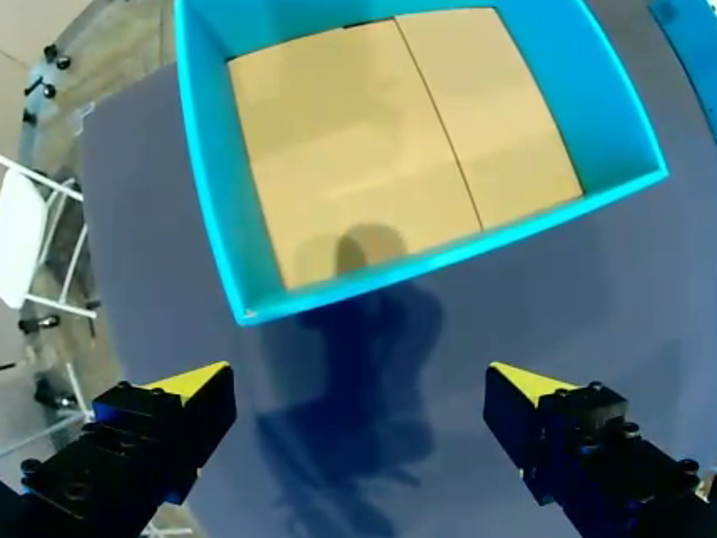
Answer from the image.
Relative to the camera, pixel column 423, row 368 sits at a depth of 356 millimeters.
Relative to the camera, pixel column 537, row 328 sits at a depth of 356 millimeters.
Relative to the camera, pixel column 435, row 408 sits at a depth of 356 millimeters.
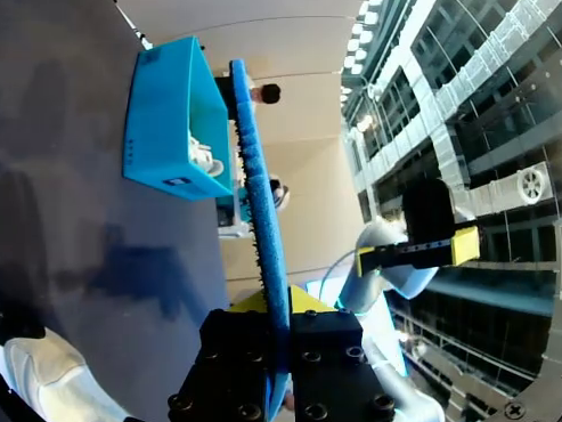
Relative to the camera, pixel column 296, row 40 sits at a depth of 1711 millimeters.
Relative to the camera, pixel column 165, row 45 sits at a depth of 388 millimeters.
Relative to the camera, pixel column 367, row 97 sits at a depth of 6906 millimeters.
